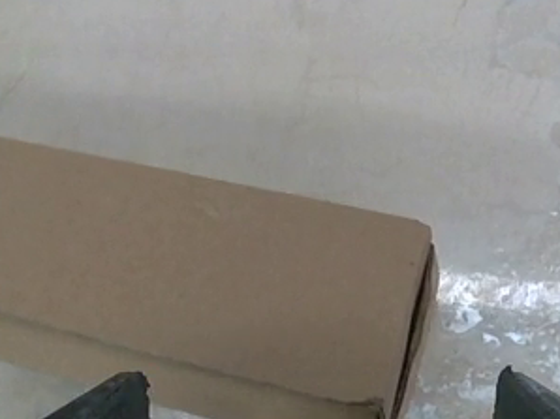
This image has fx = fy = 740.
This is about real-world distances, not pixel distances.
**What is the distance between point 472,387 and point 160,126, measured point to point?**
0.217 m

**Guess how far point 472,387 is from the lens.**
0.355 m

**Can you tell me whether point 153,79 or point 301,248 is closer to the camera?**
point 301,248

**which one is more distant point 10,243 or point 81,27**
point 81,27

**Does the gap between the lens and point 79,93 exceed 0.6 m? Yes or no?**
no

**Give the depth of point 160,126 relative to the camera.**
0.418 m

